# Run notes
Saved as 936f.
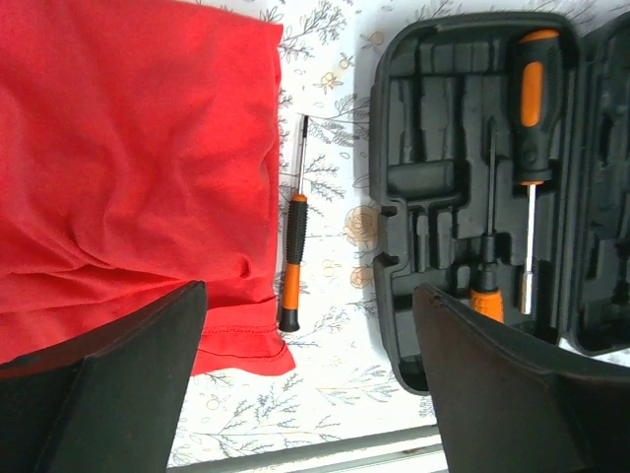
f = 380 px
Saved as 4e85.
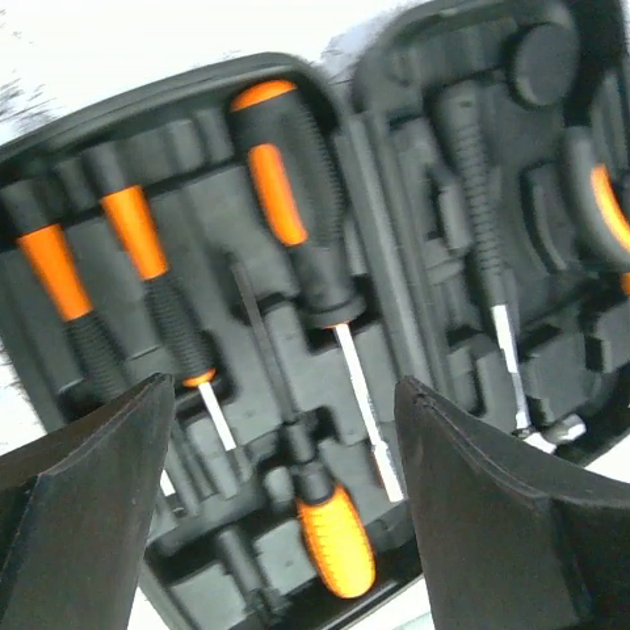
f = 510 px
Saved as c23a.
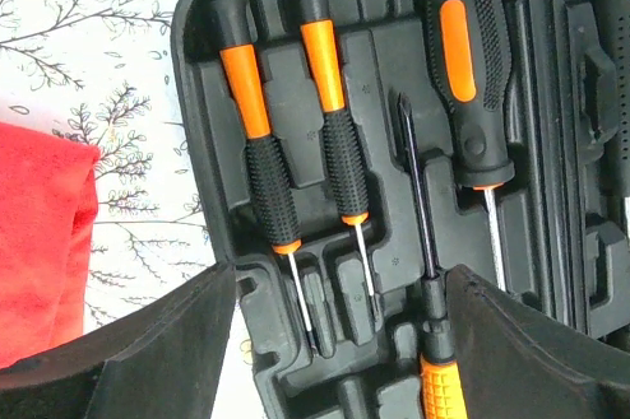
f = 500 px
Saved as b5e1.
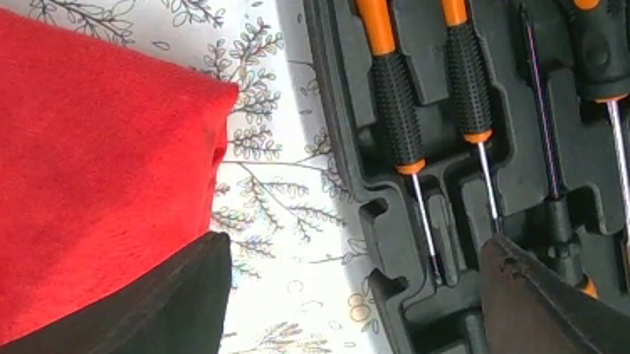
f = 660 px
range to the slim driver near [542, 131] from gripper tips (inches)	5.5
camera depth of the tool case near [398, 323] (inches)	10.0
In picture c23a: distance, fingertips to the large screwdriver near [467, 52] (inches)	3.9
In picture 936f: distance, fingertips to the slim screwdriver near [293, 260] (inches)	4.2
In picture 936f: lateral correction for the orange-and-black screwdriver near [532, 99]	right
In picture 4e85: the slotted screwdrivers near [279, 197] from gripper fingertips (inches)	2.9
